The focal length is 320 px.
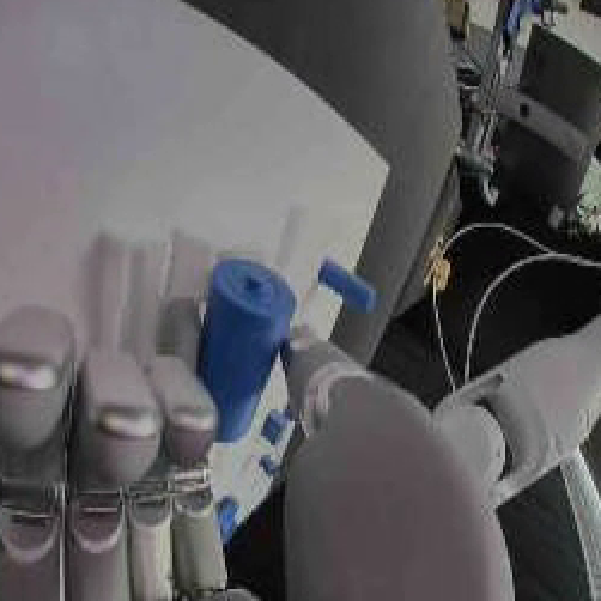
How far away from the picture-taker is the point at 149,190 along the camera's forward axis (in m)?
0.102

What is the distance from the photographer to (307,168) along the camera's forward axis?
0.185 meters

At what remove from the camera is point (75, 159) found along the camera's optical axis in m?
0.076

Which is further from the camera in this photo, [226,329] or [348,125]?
[348,125]

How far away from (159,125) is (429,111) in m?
0.364

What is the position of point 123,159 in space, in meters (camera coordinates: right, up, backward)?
(-0.052, 0.039, -0.090)

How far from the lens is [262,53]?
126mm

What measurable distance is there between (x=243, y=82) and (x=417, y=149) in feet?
1.026

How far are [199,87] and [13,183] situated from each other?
2.66 inches

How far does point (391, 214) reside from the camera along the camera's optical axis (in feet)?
1.259

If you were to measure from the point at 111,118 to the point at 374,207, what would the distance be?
10.52 inches

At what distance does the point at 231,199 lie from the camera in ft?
0.460

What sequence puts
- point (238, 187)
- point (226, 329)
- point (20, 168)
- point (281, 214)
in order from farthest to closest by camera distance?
point (281, 214)
point (238, 187)
point (226, 329)
point (20, 168)

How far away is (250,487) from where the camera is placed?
33.9 centimetres

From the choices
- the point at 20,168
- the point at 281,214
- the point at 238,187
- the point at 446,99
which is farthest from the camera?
the point at 446,99

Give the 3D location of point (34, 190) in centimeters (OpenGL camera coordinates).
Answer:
(-6.8, 2.9, -6.7)

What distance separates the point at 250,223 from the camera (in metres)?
0.157

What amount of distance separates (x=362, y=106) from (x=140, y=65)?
172 mm

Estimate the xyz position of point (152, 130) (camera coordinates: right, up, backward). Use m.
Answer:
(-0.045, 0.047, -0.096)

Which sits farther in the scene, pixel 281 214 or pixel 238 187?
pixel 281 214

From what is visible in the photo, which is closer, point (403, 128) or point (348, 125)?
point (348, 125)

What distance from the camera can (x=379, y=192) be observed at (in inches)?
12.24

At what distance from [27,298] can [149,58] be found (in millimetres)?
70
